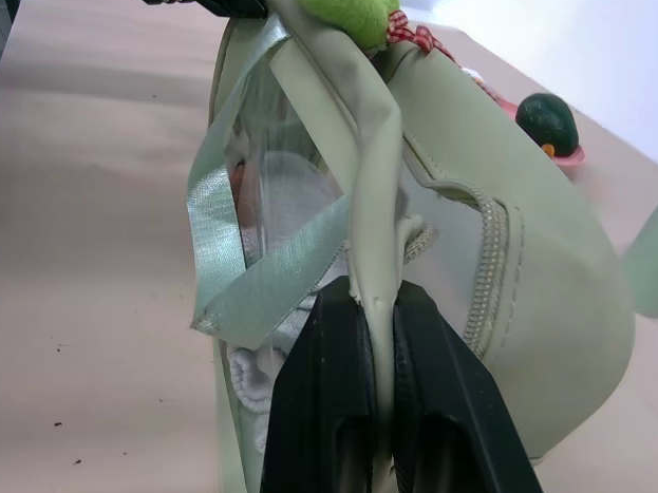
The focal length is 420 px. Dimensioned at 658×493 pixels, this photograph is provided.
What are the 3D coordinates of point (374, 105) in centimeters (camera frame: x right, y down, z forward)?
(1.2, -3.8, 11.3)

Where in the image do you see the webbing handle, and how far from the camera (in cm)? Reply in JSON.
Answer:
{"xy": [270, 262], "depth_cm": 12.1}

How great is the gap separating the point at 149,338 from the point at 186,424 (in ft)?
0.167

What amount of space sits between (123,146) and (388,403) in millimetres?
323

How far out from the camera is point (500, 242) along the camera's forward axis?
0.300 ft

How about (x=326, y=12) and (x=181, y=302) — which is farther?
(x=181, y=302)

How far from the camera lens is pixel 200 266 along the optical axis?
183 mm

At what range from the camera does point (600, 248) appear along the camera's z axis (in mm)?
99

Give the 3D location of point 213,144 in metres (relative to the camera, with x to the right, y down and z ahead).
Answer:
(-0.054, -0.048, 0.194)

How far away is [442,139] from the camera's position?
12.2cm

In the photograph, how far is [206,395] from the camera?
19.9cm

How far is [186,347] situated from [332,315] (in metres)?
0.166

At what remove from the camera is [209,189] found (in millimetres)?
195

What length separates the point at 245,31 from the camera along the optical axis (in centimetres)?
20.0

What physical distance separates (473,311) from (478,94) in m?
0.074

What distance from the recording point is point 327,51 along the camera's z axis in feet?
0.439

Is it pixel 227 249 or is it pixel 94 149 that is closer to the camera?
pixel 227 249

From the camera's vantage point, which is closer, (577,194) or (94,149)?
(577,194)
